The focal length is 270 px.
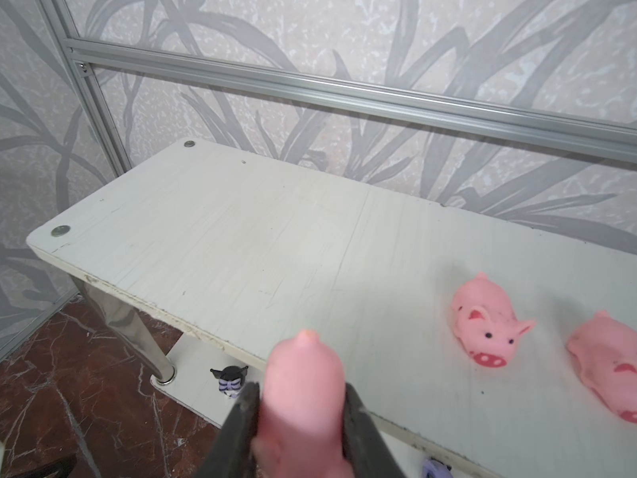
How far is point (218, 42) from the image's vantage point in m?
0.419

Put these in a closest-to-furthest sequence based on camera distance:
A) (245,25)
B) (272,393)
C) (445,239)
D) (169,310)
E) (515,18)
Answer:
(272,393), (169,310), (445,239), (515,18), (245,25)

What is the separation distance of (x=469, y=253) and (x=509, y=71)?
25.8 centimetres

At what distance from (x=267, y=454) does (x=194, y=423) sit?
44.7 cm

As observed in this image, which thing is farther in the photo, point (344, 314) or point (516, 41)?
point (516, 41)

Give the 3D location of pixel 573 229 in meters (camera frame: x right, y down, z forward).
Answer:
(0.380, -0.013, 0.442)

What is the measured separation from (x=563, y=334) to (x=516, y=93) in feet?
0.985

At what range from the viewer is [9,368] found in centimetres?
42.8

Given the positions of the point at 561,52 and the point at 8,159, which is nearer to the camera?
the point at 561,52

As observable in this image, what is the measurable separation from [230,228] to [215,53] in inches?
14.16

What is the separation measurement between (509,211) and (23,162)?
863mm

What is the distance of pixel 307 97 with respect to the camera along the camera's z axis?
1.319ft

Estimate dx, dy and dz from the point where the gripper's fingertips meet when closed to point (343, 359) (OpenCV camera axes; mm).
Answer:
(23, 14, 64)

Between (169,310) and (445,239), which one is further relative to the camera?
(445,239)

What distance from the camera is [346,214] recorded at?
0.823ft

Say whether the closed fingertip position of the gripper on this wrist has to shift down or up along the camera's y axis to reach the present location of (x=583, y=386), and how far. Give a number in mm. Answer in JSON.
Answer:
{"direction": "down", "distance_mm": 26}

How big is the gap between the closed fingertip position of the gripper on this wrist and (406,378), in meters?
0.087

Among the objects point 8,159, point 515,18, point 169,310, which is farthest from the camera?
point 8,159

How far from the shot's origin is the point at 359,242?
22.7 centimetres

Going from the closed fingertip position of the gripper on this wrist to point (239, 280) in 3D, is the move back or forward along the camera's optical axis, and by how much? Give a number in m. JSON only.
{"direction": "forward", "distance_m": 0.093}

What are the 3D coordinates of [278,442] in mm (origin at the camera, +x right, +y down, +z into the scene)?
(-12, 54, 75)

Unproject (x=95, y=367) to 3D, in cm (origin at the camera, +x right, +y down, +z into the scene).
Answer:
(-40.3, 21.8, 44.9)

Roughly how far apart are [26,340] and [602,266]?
83.3 cm

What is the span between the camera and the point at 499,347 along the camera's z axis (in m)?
0.154

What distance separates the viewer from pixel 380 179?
484mm

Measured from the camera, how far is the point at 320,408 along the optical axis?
0.251ft

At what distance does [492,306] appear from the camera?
0.532 feet
